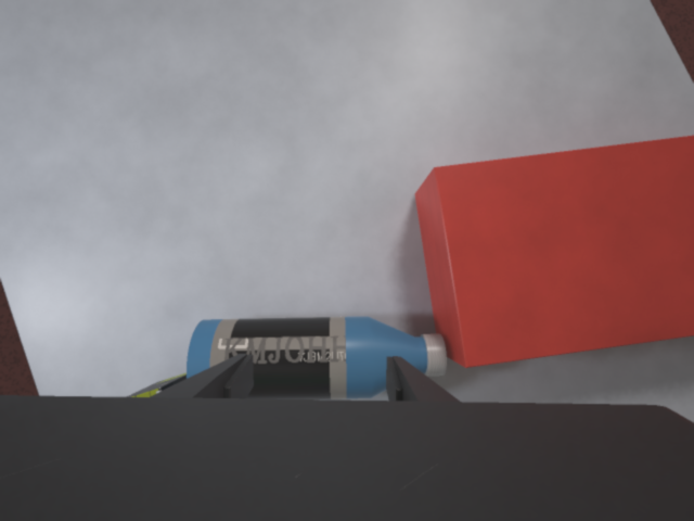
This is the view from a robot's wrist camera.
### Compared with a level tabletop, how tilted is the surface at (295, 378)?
about 18°

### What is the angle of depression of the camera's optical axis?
about 84°

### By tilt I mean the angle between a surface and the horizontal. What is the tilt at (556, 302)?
about 0°

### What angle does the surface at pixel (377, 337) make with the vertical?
about 46°

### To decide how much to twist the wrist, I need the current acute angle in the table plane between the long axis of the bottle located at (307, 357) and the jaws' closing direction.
about 2°

